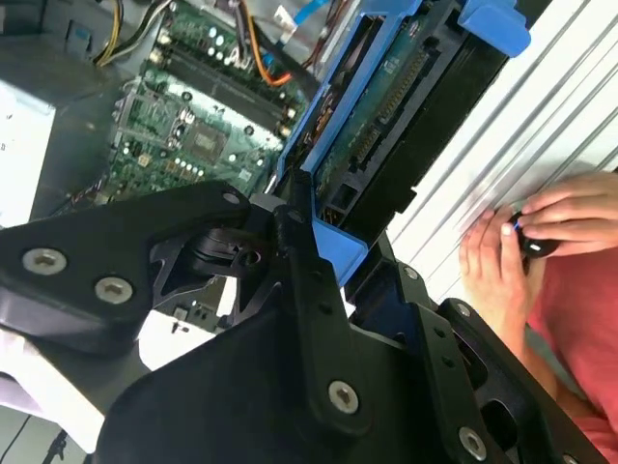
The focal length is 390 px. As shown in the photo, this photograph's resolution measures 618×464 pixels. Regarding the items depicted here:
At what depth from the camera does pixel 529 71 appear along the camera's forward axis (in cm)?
41.6

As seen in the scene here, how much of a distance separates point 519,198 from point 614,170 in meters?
0.124

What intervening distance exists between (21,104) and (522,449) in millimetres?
355

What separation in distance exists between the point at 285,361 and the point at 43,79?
34.6cm

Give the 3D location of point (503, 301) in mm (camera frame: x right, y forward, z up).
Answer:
(253, 490, -91)

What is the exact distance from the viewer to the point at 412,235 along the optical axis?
0.522 metres

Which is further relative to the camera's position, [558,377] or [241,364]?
[558,377]

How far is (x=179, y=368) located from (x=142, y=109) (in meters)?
0.419

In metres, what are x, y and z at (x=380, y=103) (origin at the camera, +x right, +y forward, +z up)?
(0.023, 0.117, 0.039)

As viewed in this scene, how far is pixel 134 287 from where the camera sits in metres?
0.068

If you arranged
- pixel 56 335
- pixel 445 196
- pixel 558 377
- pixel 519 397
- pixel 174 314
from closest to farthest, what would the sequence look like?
pixel 56 335 → pixel 519 397 → pixel 174 314 → pixel 445 196 → pixel 558 377

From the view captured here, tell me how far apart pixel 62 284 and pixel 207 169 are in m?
0.409

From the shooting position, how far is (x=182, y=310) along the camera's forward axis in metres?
0.383

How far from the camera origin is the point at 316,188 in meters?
0.142

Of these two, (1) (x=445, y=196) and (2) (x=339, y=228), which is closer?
(2) (x=339, y=228)

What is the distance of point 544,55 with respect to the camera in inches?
16.08

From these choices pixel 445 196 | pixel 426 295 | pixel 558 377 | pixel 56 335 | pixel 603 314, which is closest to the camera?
pixel 56 335

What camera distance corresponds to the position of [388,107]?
0.115 m

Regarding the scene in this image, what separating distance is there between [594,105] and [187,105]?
1.509 ft

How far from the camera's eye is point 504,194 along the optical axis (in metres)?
0.491

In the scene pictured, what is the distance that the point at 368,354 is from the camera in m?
0.084

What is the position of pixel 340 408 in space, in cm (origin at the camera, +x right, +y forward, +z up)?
(0.5, 6.1, -2.9)

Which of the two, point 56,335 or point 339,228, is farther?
point 339,228
